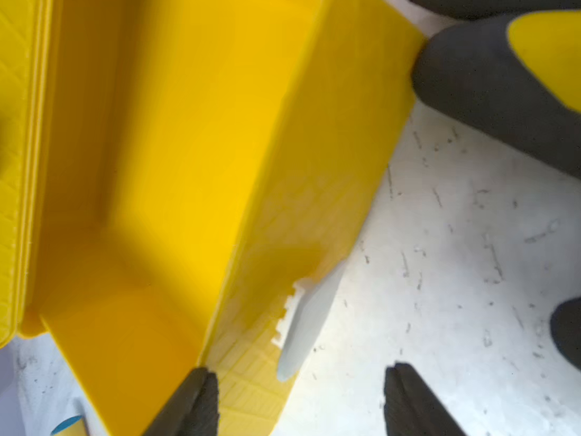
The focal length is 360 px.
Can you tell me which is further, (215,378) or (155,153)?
(155,153)

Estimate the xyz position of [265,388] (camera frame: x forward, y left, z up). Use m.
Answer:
(0.145, 0.010, -0.061)

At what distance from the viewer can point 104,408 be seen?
17.0 cm

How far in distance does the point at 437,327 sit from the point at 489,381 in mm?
21

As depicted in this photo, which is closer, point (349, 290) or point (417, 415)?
point (417, 415)

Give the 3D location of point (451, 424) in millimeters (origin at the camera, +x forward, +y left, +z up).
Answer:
(74, -32, -37)

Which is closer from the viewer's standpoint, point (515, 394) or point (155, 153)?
point (515, 394)

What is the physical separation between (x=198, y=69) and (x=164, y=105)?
0.034 meters

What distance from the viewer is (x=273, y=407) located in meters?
0.168

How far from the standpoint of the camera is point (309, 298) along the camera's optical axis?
0.116m

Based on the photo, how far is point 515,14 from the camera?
7.8cm

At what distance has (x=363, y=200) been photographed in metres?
0.130

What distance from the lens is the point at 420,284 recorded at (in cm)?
13.1

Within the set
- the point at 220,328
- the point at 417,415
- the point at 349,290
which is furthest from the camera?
the point at 349,290

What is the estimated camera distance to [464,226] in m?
0.119

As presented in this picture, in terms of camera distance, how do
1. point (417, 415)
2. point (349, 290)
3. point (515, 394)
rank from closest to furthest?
point (417, 415) → point (515, 394) → point (349, 290)

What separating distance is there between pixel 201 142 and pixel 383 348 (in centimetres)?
12.6

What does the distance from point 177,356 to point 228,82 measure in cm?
13.9

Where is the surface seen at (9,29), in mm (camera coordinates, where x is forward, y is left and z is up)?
(115, 94, 59)

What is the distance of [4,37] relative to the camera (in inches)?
4.55

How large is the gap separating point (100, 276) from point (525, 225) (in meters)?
0.227

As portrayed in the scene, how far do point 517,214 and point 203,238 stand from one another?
0.149m

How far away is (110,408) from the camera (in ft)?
0.562
